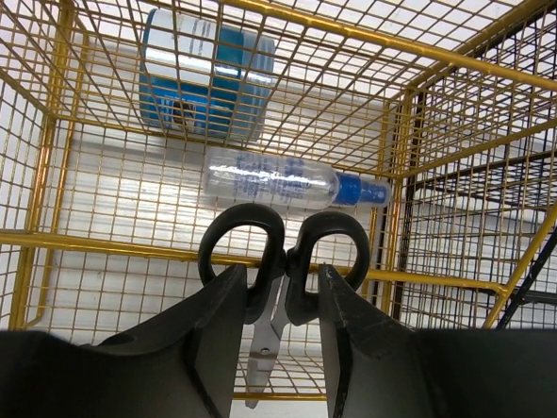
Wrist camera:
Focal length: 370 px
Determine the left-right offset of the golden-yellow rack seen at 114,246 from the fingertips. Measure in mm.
left 68
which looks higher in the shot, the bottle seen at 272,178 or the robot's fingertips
the bottle seen at 272,178
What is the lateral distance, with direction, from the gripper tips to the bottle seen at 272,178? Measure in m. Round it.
left 0.01
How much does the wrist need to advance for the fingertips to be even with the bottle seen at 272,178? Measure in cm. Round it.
11
